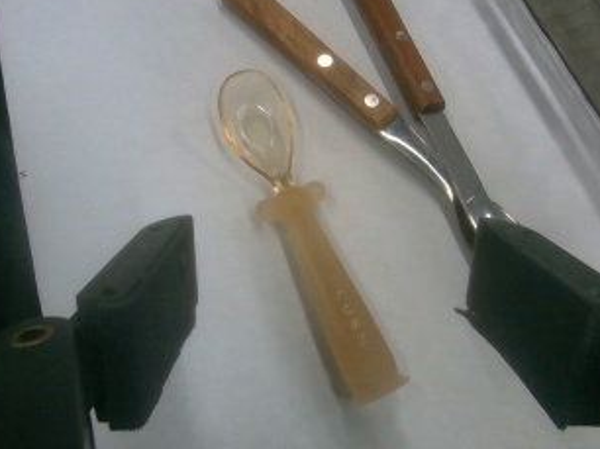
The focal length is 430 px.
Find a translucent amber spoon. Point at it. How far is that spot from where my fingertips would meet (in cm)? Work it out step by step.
Where the fingertips would meet: pixel (327, 238), depth ≈ 11.2 cm
Translucent amber spoon: pixel (255, 110), depth ≈ 18.2 cm
Ahead = object depth − fingertip depth = 18.2 − 11.2 = 7.0 cm
Right of the fingertips ≈ -2.5 cm
Down from the fingertips ≈ -5.1 cm
Total distance = √(ahead² + right² + down²) = √(7.0² + (-2.5)² + (-5.1)²) = 9.0 cm
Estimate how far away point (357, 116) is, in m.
0.17
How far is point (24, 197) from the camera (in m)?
0.17
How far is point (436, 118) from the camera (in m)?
0.18
